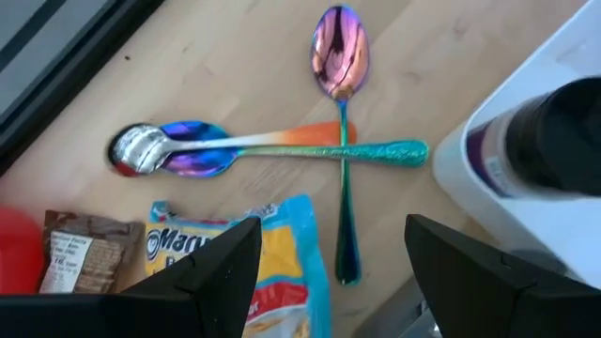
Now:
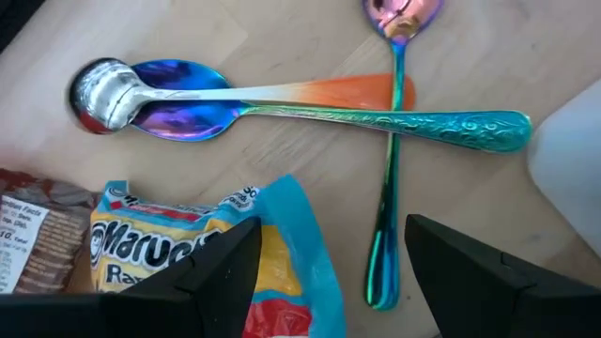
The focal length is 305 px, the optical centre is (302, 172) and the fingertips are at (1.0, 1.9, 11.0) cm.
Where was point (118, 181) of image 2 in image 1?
[160, 202]
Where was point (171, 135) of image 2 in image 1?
[188, 174]
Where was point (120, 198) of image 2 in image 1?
[164, 213]
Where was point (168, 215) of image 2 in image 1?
[205, 222]
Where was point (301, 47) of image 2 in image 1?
[277, 107]
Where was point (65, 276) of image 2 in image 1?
[108, 287]
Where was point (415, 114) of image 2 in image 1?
[357, 146]
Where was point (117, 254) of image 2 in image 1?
[173, 249]
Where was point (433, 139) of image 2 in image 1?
[370, 162]
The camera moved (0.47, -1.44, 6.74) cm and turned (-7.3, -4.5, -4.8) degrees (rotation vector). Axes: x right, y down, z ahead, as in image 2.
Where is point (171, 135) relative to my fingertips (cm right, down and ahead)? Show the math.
Same point in image 1: (188, 174)
Lens distortion: small
Without the rotation = (188, 174) rotated by (7.3, 4.5, 4.8) degrees = (216, 127)
Parallax in x = 216 - 171 = 45 px
Pixels from centre = 216 - 302 = -86 px
Depth = (focal length * move right - pixels from centre * move ahead) / parallax = (305 * 0.47 - (-86) * 6.74) / 45 = (143.35 - (-579.64)) / 45 = 722.99 / 45 = 16.1 cm
Right of the camera = (x - centre x) * depth / focal length = (171 - 302) * 16.1 / 305 = -6.9 cm
Down from the camera = (y - centre y) * depth / focal length = (135 - 172) * 16.1 / 305 = -2.0 cm
From the fingertips = (right, down, depth) - fingertips = (-6.9, -2.0, 16.1) - (1.0, 1.9, 11.0) = (-7.9, -3.9, 5.1) cm
Would closing now pinch that exact spot? no
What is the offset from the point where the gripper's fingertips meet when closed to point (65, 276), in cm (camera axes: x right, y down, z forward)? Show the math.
Same point in image 1: (108, 287)
Lens distortion: small
Without the rotation = (108, 287) rotated by (7.3, 4.5, 4.8) degrees = (139, 226)
Parallax in x = 139 - 65 = 74 px
Pixels from centre = 139 - 302 = -163 px
Depth = (focal length * move right - pixels from centre * move ahead) / parallax = (305 * 0.47 - (-163) * 6.74) / 74 = (143.35 - (-1098.62)) / 74 = 1241.97 / 74 = 16.8 cm
Right of the camera: about -13.3 cm
Down from the camera: about 5.8 cm
From the fingertips = (right, down, depth) - fingertips = (-13.3, 5.8, 16.8) - (1.0, 1.9, 11.0) = (-14.3, 3.9, 5.8) cm
Would closing now pinch that exact spot? no
